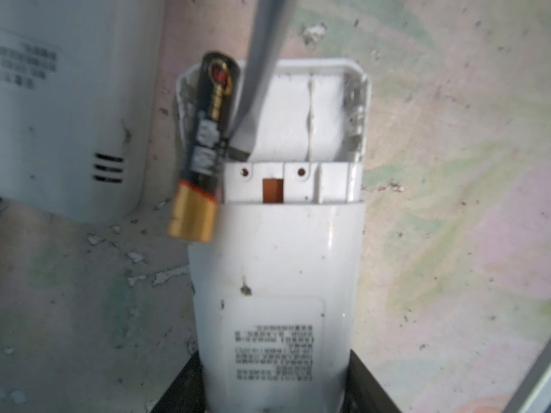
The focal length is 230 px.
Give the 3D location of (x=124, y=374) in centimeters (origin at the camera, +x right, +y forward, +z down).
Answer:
(-6.7, 9.6, 6.9)

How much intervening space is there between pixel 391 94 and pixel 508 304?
0.087m

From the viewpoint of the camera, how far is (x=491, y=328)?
0.089 meters

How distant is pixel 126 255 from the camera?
8.6 centimetres

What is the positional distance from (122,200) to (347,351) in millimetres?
88

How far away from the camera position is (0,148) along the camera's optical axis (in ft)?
0.211

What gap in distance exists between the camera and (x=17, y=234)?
0.085 m

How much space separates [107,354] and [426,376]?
137 millimetres

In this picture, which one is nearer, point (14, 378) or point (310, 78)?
point (310, 78)

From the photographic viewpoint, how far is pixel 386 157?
79 millimetres

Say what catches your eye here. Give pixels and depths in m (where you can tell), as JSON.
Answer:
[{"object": "small remote", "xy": [279, 272]}, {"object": "worktop", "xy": [469, 179], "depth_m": 0.080}]

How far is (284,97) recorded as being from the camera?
0.237 feet

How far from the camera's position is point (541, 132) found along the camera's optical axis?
77 millimetres

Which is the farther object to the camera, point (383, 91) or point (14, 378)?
point (14, 378)

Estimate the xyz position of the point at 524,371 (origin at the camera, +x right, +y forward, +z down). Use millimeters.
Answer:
(104, 93, 64)

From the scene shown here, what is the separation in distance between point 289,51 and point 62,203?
0.260ft

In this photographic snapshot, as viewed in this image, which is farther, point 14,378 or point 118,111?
point 14,378

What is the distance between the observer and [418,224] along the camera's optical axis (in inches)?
3.26
